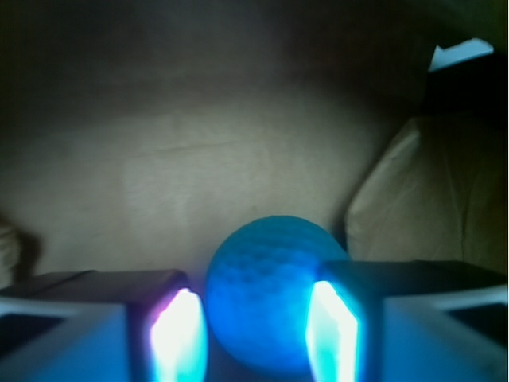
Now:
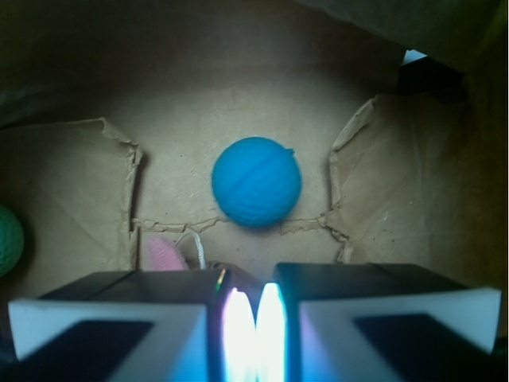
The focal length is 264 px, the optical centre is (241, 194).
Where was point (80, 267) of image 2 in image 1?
out of view
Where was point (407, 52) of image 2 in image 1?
[438, 50]
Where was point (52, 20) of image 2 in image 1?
out of view
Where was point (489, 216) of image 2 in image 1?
out of view
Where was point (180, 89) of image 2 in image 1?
[83, 120]
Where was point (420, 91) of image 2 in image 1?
[458, 109]
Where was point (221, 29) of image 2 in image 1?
[143, 12]
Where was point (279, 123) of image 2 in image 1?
[255, 167]
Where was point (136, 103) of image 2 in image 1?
[9, 149]
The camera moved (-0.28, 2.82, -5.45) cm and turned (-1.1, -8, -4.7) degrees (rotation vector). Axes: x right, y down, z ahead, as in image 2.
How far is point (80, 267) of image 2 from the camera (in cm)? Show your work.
Match in image 1: out of view, so can't triangulate
Depth ~ 13.1 cm
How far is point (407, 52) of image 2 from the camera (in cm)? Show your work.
Match in image 1: (438, 50)
Lens distortion: too large to triangulate
Depth ~ 12.6 cm
